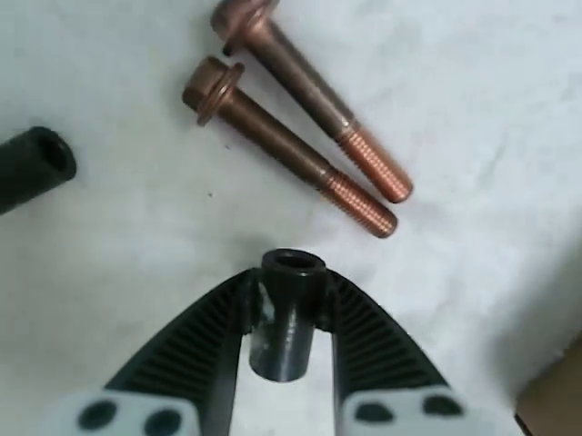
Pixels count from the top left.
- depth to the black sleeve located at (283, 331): 119 mm
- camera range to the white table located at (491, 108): 126 mm
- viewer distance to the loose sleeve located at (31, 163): 122 mm
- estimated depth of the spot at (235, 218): 140 mm
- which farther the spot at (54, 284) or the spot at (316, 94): the spot at (54, 284)
